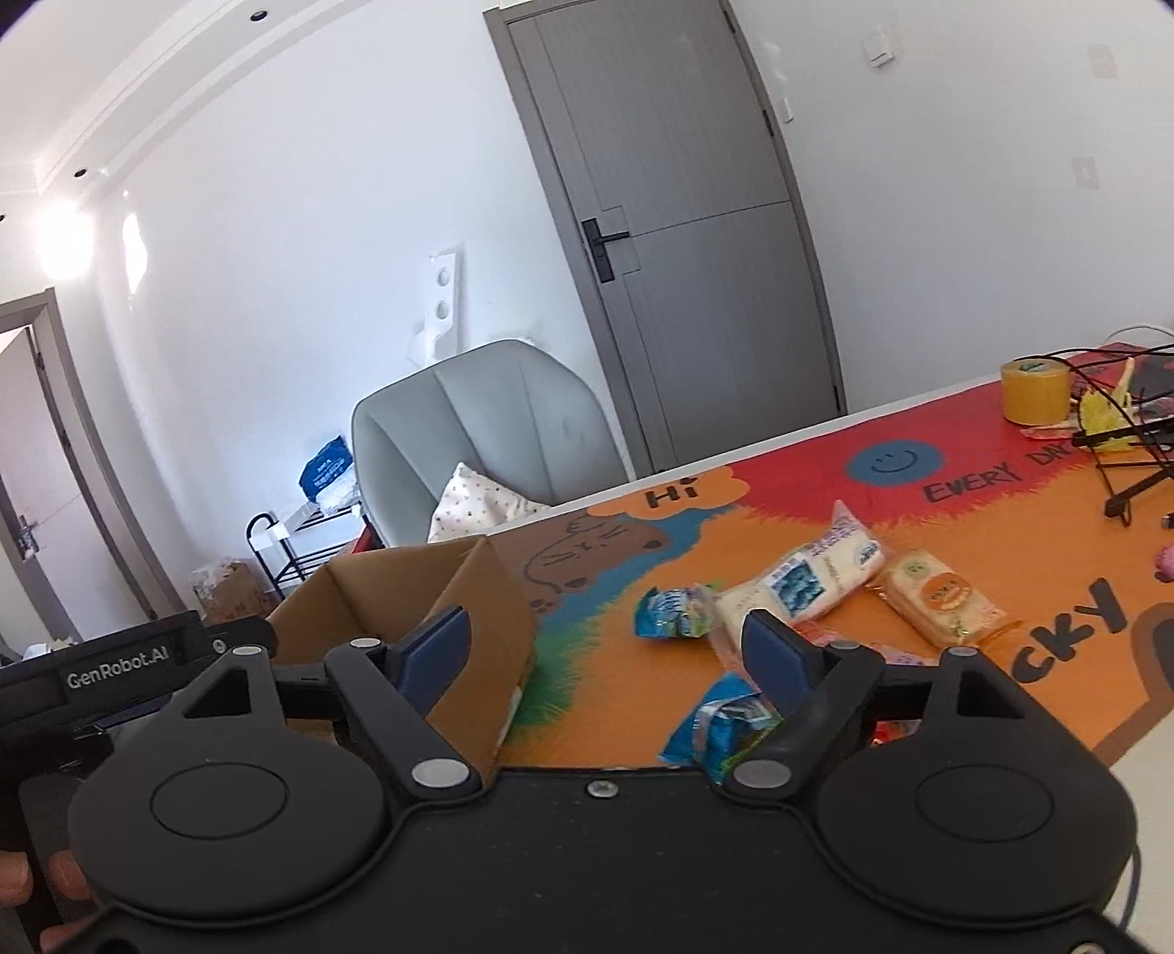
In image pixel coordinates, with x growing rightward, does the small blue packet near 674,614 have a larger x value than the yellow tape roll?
No
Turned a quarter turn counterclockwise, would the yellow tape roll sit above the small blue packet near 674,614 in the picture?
Yes
